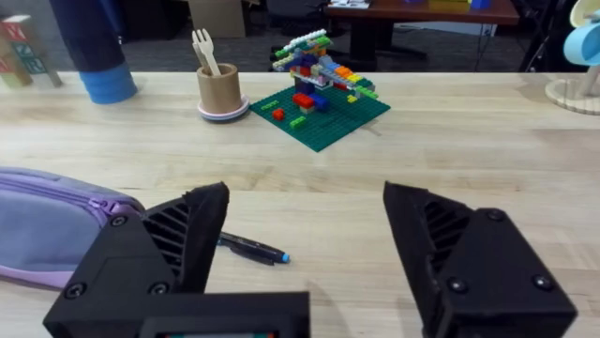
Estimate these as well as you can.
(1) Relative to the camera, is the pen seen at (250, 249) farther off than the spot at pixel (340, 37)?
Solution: No.
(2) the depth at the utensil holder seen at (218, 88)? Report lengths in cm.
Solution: About 49 cm.
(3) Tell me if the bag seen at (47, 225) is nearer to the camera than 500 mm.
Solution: Yes.
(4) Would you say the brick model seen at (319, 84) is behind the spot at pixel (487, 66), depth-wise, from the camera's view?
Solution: No.
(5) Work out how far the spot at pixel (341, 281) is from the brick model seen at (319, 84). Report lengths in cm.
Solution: About 29 cm.
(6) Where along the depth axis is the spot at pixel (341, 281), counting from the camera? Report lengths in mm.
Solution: About 314 mm.
